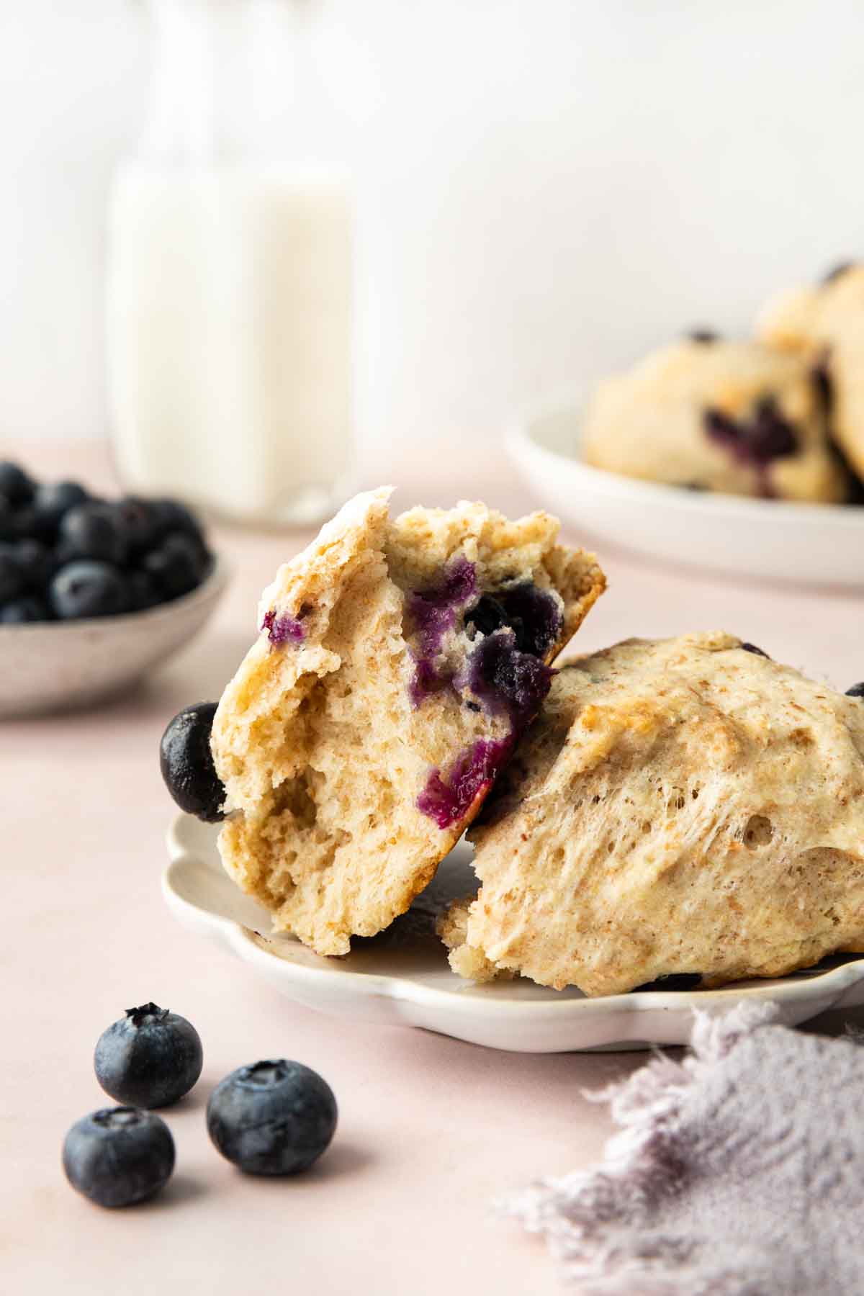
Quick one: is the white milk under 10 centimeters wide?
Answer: yep
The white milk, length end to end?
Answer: roughly 8.9 centimeters
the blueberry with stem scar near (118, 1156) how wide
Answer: roughly 1.3 centimeters
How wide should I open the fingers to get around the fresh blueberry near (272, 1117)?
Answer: roughly 1.6 centimeters
